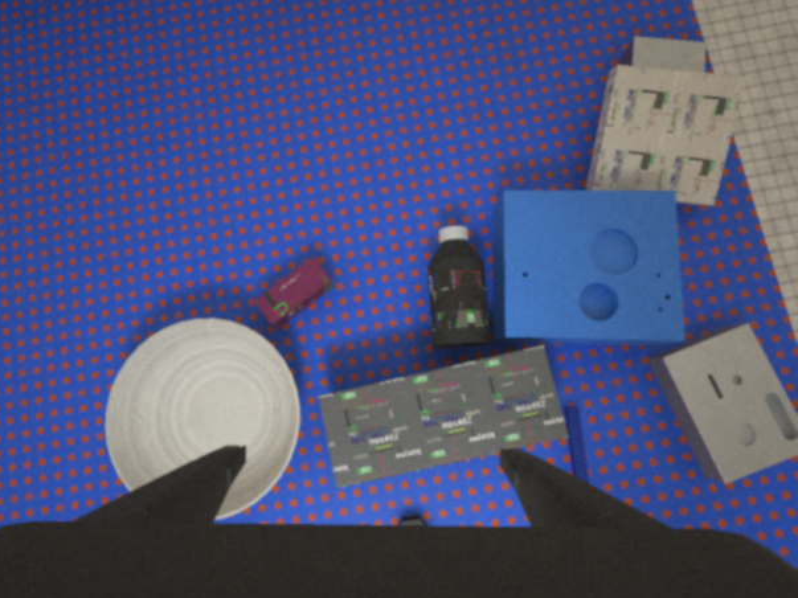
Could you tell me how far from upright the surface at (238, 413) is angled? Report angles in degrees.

90

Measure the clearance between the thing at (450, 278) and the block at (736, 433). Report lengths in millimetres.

167

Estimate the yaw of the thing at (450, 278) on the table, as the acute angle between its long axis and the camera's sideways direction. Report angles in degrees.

87

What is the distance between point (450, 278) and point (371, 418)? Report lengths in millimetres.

155

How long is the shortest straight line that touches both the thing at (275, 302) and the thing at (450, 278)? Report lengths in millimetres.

101

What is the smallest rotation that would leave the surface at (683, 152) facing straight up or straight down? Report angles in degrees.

20

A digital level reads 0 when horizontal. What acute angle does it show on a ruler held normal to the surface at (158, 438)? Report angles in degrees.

48

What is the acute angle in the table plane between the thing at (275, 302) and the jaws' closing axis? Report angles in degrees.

38

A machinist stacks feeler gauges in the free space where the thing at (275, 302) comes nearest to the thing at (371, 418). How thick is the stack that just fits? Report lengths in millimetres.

92

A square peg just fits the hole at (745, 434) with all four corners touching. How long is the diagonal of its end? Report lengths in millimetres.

20

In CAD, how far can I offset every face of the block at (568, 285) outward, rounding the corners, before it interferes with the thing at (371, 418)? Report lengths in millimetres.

8

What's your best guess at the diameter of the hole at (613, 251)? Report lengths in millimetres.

45

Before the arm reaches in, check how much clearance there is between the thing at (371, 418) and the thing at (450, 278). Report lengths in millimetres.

13

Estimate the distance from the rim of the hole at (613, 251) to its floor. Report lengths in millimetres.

6

